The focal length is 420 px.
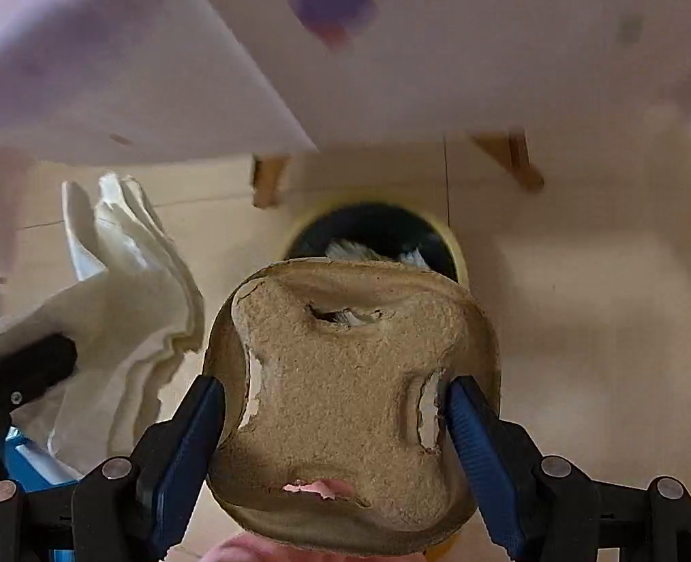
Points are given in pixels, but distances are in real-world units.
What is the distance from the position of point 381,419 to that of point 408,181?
2.274 feet

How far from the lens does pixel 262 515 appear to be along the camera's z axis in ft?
0.325

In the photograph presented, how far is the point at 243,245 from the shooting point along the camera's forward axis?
82.3cm

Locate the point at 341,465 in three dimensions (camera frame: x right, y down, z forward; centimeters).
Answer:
(-0.1, 4.7, 10.0)

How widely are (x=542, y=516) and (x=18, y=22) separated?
259mm

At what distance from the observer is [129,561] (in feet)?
0.170

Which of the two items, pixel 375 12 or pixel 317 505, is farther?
pixel 375 12

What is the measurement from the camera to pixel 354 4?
0.132 meters

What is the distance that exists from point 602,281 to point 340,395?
27.21 inches

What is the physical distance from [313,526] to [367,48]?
0.176m

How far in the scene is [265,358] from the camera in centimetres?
10.9

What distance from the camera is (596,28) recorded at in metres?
0.124

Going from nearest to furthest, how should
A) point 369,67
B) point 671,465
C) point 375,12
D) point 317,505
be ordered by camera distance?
point 317,505 < point 375,12 < point 369,67 < point 671,465

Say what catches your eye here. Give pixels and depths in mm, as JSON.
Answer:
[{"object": "floor", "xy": [622, 359], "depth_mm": 602}, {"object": "round trash bin", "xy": [371, 235], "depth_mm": 632}]

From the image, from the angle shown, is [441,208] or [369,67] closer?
[369,67]

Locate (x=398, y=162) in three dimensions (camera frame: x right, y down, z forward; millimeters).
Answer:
(100, -222, 762)

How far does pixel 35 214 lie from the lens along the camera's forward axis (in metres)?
1.075

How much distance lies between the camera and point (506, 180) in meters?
0.703
